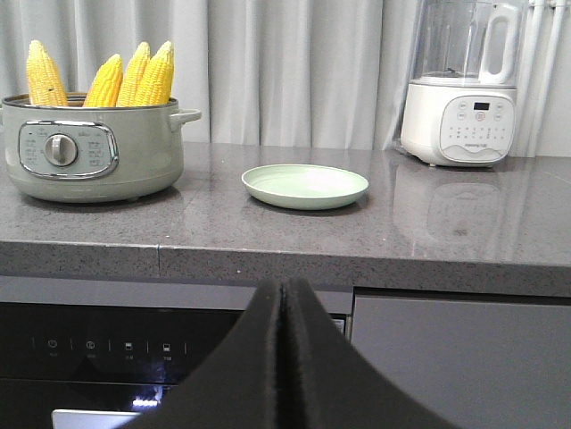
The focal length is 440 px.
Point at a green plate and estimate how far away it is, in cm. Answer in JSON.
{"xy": [305, 185], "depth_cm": 73.0}
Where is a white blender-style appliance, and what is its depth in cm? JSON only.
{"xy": [462, 85], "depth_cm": 87.5}
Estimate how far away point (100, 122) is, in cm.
55.7
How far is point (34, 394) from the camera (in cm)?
57.2
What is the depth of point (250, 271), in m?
0.50
